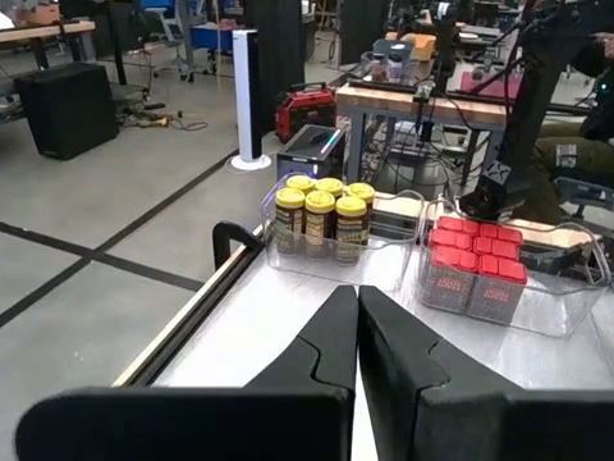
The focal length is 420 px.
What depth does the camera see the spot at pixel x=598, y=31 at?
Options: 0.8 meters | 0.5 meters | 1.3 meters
0.5 meters
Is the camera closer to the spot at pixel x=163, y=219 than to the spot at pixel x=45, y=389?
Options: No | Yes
No
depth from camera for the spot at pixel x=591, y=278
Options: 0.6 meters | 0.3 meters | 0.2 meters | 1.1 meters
0.6 meters
